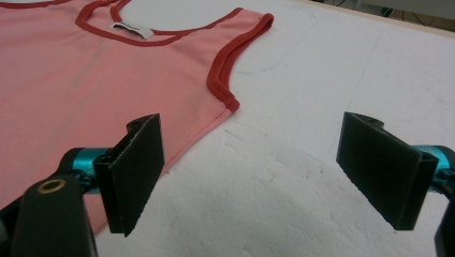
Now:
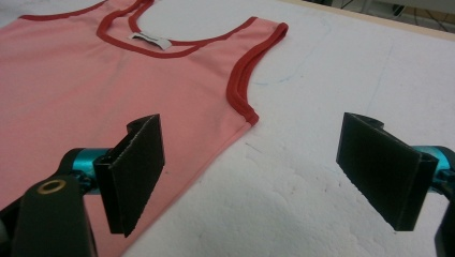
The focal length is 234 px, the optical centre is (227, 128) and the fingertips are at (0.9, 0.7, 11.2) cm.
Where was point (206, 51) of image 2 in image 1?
[189, 40]
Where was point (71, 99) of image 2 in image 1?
[43, 85]
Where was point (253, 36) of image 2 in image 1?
[238, 26]
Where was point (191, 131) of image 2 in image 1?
[168, 118]
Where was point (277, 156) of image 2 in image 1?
[257, 143]
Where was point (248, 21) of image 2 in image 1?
[233, 12]
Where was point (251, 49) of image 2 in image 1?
[235, 39]
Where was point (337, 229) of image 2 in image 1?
[317, 216]
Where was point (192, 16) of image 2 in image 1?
[177, 7]
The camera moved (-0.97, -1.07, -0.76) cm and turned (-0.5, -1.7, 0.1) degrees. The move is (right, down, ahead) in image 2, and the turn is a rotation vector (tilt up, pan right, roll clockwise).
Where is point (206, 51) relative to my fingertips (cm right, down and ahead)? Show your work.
Match in image 1: (189, 40)
Lens distortion: small
Without the rotation = (189, 40) rotated by (0.5, 1.7, -0.1) degrees = (196, 38)
Shift in y = 38 - 51 = -13 px
Pixels from centre = 38 - 128 = -90 px
Depth = (focal length * move down - pixels from centre * move ahead) / shift = (234 * (-1.07) - (-90) * (-0.76)) / (-13) = (-250.38 - 68.4) / (-13) = -318.78 / (-13) = 24.5 cm
Right of the camera = (x - centre x) * depth / focal length = (206 - 227) * 24.5 / 234 = -2.2 cm
Down from the camera = (y - centre y) * depth / focal length = (51 - 128) * 24.5 / 234 = -8.1 cm
Offset = (right, down, depth) - fingertips = (-2.2, -8.1, 24.5) - (0.9, 0.7, 11.2) = (-3.1, -8.8, 13.3) cm
If I closed now, would that point be between the fingertips? no
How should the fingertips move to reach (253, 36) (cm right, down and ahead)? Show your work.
Match in image 1: (238, 26)
Lens distortion: small
Without the rotation = (238, 26) rotated by (0.5, 1.7, -0.1) degrees = (245, 23)
Shift in y = 23 - 36 = -13 px
Pixels from centre = 23 - 128 = -105 px
Depth = (focal length * move down - pixels from centre * move ahead) / shift = (234 * (-1.07) - (-105) * (-0.76)) / (-13) = (-250.38 - 79.8) / (-13) = -330.18 / (-13) = 25.4 cm
Right of the camera = (x - centre x) * depth / focal length = (253 - 227) * 25.4 / 234 = 2.8 cm
Down from the camera = (y - centre y) * depth / focal length = (36 - 128) * 25.4 / 234 = -10.0 cm
Offset = (right, down, depth) - fingertips = (2.8, -10.0, 25.4) - (0.9, 0.7, 11.2) = (1.9, -10.7, 14.2) cm
If I closed now, would that point be between the fingertips? no
